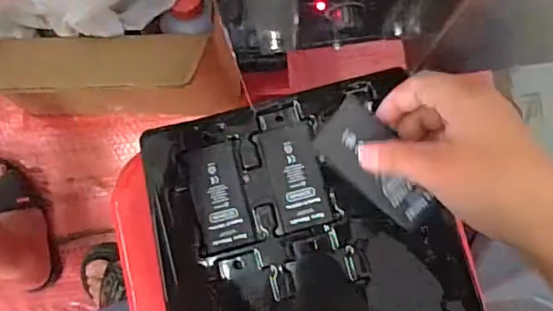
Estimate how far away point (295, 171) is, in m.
0.440
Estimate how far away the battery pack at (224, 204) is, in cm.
44.2
